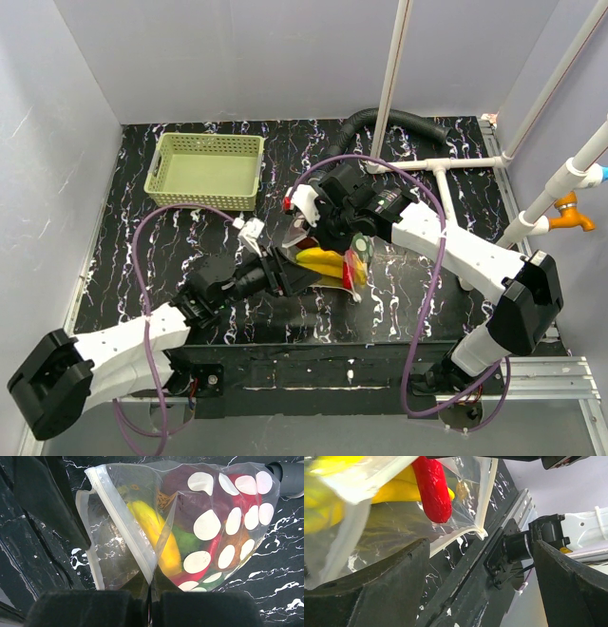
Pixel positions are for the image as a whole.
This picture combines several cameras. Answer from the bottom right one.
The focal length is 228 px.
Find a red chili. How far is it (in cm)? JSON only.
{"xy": [432, 489], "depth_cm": 23.0}
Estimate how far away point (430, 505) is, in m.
0.24
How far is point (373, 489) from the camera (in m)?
0.08
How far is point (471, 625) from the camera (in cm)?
36.8
